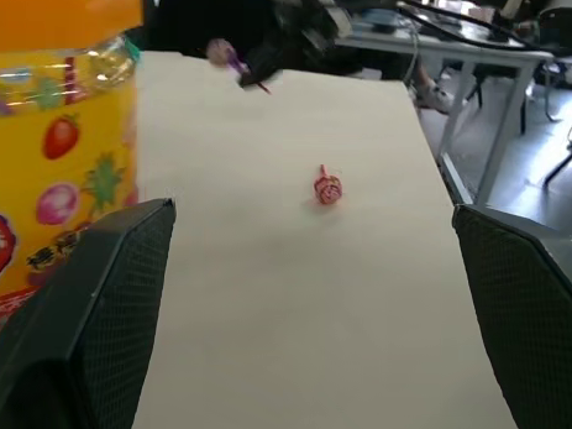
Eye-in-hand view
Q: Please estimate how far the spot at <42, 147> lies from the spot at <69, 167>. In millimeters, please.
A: 12 mm
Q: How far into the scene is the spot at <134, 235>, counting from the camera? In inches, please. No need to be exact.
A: 3 in
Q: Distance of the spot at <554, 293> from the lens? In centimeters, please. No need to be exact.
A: 7 cm
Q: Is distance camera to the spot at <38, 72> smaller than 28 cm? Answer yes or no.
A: Yes
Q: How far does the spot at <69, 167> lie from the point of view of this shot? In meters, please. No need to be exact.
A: 0.17 m
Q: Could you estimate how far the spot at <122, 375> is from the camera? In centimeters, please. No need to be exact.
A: 7 cm
